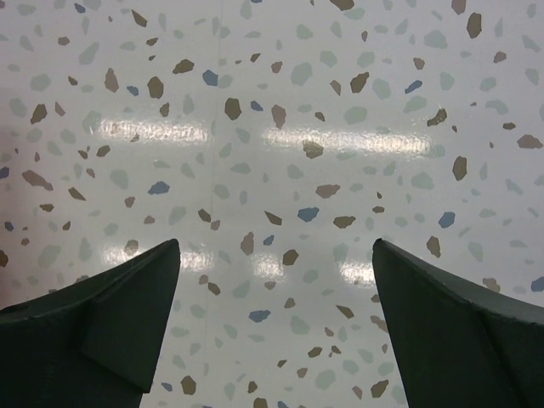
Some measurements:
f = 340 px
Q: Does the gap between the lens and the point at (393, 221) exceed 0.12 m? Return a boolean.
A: True
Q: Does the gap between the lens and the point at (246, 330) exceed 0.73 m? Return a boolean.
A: False
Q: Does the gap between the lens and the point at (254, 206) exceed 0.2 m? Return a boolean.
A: True
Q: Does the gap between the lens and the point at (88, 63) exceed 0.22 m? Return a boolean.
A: True
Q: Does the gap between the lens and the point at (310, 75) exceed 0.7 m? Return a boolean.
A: False
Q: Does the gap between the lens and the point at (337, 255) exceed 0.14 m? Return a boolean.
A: True
